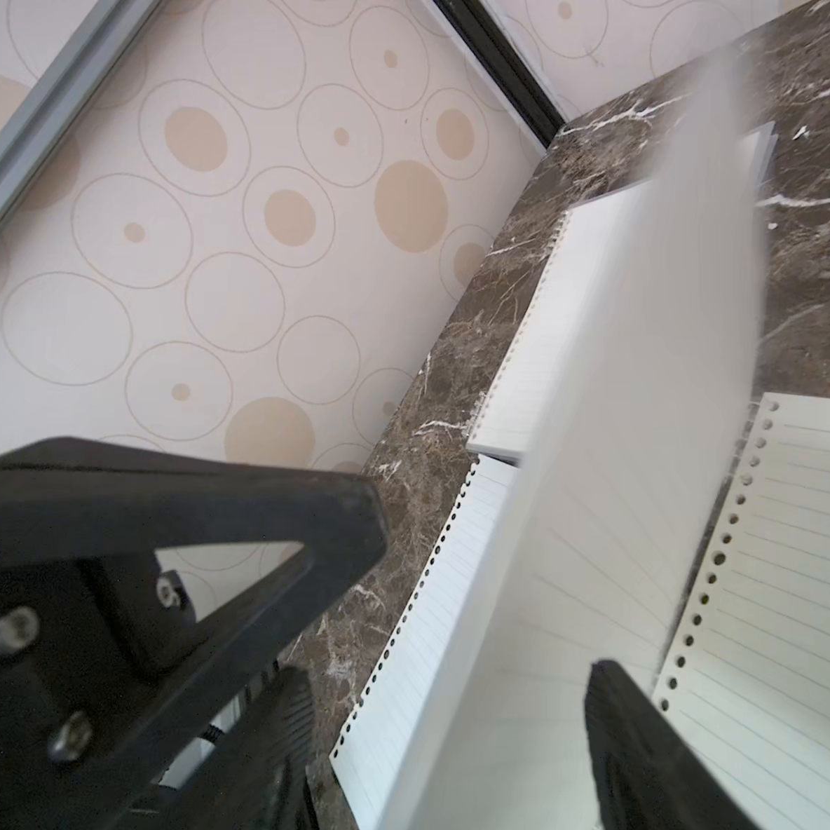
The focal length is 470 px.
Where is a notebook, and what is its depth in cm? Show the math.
Position in the image: (593, 223)
Edge pixels: (487, 454), (611, 193)
Span in pixels = √((611 − 487)² + (454 − 193)²) = 289 px
True span ≈ 25.8 cm
Depth = focal length × true span / span in pixels = 470 × 25.8 / 289 = 42.0 cm
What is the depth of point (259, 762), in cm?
7.0
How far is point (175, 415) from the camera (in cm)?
52.6
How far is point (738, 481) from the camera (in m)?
0.235
